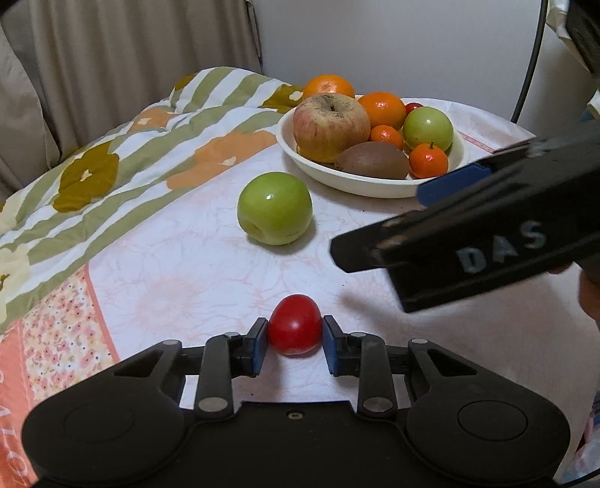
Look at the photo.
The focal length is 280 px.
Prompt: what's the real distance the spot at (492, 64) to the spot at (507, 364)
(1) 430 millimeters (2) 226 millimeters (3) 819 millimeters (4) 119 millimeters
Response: 3

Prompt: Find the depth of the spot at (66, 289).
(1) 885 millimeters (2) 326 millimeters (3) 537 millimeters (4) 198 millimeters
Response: 4

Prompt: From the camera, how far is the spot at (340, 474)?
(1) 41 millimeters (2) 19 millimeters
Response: 1

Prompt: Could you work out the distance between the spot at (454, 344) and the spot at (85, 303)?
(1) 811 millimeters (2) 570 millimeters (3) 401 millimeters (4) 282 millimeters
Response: 4

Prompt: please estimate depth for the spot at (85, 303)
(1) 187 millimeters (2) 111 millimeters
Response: 1

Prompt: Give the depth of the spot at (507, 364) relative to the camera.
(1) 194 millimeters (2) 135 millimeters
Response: 2

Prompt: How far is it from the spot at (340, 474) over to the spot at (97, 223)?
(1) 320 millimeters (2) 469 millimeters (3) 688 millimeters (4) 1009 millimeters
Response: 3

